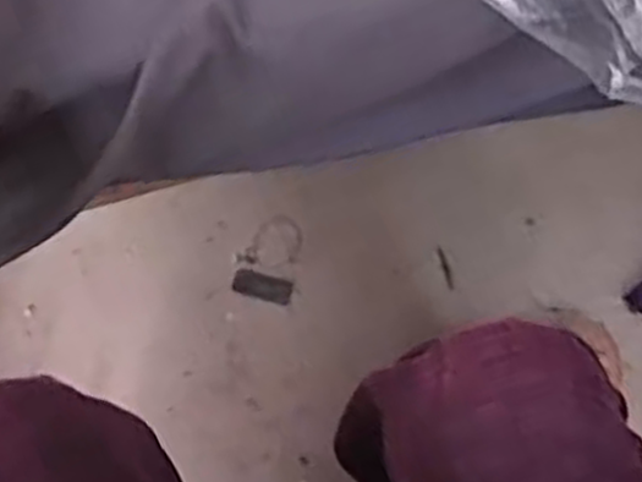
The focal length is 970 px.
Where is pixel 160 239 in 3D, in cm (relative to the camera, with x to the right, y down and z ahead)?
(-14.3, -0.2, 84.9)

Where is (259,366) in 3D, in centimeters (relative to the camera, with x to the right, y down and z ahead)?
(-5.2, 10.6, 81.6)

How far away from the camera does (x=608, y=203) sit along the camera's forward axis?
2.900 feet

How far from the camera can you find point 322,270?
849 mm

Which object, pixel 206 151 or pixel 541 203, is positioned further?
pixel 541 203

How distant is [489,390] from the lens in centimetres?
42.1

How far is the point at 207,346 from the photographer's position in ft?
2.701

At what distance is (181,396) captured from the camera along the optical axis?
0.803 meters

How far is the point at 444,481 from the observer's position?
1.376 feet

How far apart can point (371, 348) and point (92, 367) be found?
9.40 inches

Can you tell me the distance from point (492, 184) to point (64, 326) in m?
0.396

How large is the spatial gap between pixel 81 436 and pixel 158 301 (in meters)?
0.432

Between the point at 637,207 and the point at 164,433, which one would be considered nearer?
the point at 164,433

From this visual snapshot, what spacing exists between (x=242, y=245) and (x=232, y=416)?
15.2 cm

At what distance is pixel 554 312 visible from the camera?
855 millimetres

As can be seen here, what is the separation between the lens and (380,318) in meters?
0.842

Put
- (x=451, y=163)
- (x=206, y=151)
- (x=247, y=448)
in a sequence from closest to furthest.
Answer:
(x=206, y=151) < (x=247, y=448) < (x=451, y=163)

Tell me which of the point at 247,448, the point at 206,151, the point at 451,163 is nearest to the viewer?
the point at 206,151

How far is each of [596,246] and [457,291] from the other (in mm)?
128

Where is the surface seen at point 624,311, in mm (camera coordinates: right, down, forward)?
(257, 61, 862)

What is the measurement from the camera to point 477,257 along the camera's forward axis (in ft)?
2.832

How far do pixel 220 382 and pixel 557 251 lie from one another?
314mm
